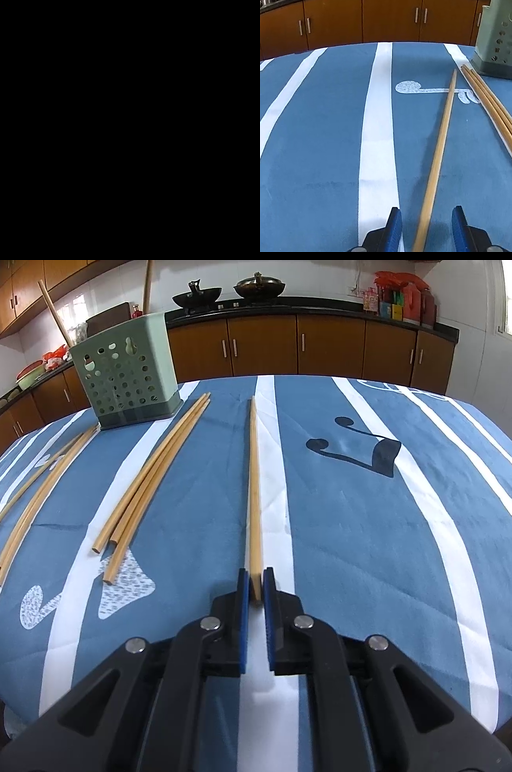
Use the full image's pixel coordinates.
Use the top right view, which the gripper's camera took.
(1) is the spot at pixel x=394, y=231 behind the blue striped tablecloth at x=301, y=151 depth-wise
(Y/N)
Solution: N
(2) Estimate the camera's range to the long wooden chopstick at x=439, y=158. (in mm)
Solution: 156 mm
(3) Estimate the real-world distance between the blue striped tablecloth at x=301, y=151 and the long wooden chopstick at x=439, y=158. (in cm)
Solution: 12.1 cm
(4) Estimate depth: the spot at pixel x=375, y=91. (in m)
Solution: 0.245 m
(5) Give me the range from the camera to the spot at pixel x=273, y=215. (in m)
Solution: 0.126 m
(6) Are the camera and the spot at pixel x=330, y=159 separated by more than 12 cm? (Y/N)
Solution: Y
